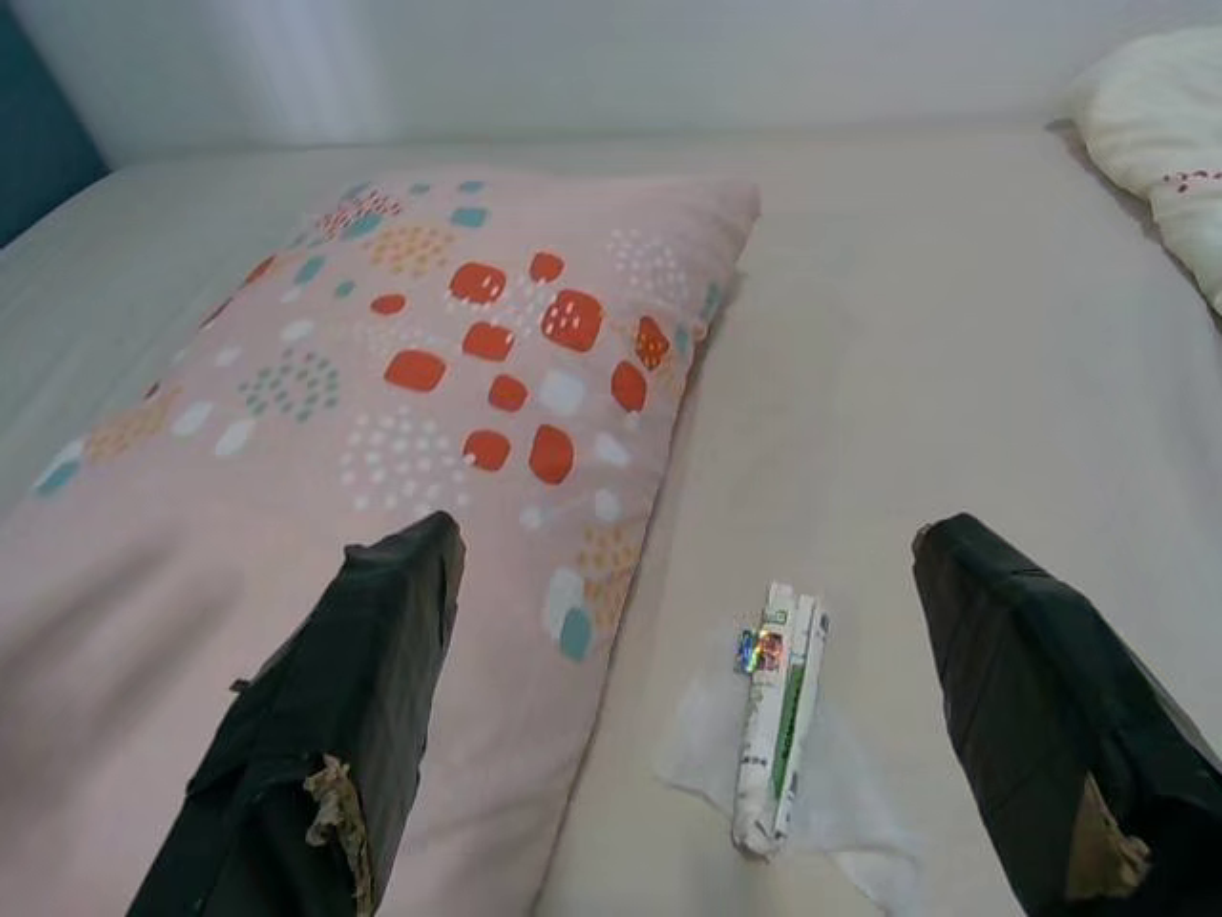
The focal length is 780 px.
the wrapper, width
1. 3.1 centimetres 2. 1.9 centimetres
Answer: 1.
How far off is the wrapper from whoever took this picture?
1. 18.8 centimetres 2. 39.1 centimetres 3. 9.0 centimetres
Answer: 2.
